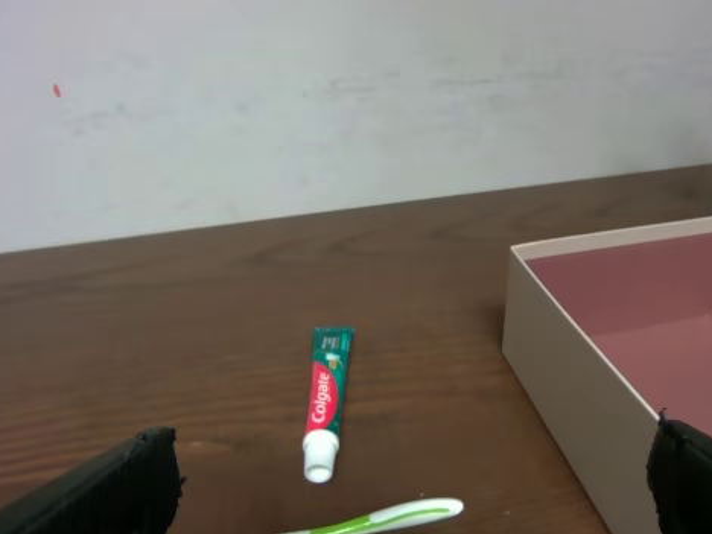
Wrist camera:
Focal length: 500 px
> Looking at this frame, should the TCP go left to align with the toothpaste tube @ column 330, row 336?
Yes.
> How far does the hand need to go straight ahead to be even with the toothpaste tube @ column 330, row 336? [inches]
Roughly 10 in.
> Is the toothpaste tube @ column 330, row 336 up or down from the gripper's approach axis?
Down.
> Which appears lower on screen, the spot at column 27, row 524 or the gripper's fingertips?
The spot at column 27, row 524.
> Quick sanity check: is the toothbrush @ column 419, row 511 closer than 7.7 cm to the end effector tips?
No.
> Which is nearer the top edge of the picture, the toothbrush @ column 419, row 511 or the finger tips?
The finger tips.
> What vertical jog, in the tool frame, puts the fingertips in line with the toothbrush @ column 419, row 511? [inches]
Down 6 in.
